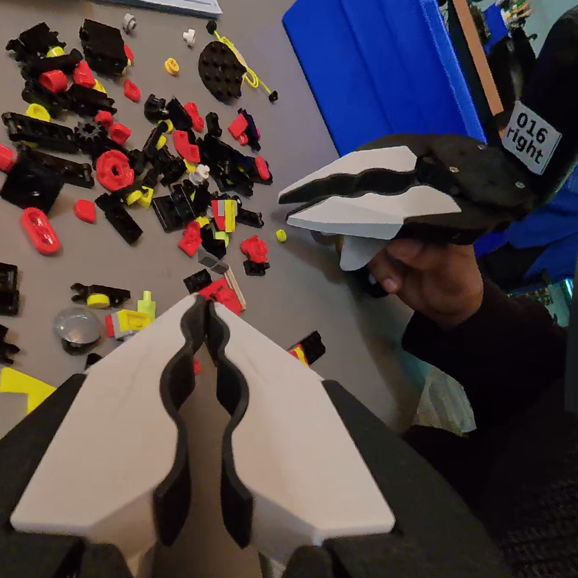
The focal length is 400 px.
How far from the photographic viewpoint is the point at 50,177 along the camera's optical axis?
0.131 meters

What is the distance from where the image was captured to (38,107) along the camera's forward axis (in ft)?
0.480

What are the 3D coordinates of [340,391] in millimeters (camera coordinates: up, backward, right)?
(-24, -94, 11)

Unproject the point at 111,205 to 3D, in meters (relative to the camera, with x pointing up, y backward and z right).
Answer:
(0.033, -0.158, -0.073)

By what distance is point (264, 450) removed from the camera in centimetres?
7.5

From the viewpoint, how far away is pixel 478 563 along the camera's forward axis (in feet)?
0.201

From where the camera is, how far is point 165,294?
0.174 meters

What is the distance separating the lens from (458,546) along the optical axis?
0.208 ft

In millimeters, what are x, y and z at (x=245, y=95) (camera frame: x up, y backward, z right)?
(133, -304, -36)

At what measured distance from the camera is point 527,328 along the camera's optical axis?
37.7 cm

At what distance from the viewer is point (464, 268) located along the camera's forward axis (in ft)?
1.101

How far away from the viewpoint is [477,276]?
349 mm
